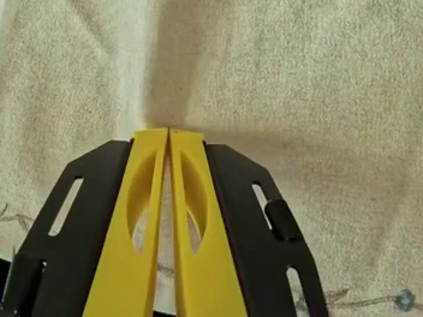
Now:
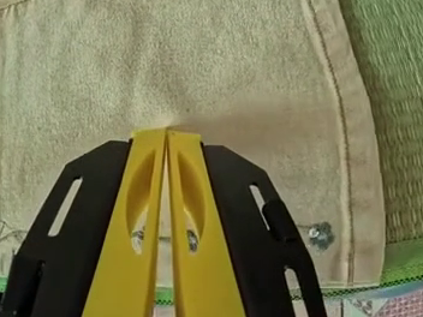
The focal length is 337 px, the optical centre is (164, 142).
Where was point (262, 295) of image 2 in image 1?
on the gripper
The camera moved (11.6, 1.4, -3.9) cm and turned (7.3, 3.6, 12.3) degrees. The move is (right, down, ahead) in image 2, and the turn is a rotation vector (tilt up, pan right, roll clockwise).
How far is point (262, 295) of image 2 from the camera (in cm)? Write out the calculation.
In image 1: it moves with the camera, so can't triangulate
Depth ≈ 6.6 cm
